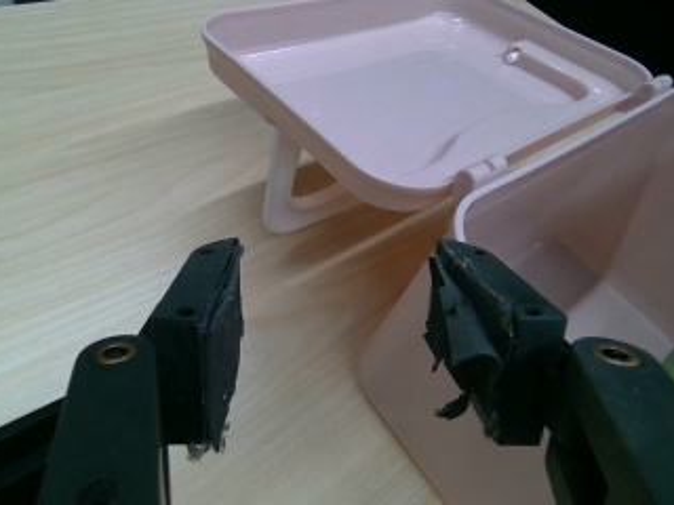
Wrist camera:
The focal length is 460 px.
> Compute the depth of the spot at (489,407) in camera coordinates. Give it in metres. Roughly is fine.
Estimated at 0.08 m.
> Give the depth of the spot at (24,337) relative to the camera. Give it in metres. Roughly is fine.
Around 0.21 m.
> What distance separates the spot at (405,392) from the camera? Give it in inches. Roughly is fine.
8 in or so.
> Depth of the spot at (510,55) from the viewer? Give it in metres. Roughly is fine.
Roughly 0.31 m.
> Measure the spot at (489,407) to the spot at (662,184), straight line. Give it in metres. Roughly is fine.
It comes to 0.27 m.
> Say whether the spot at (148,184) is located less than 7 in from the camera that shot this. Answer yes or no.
no
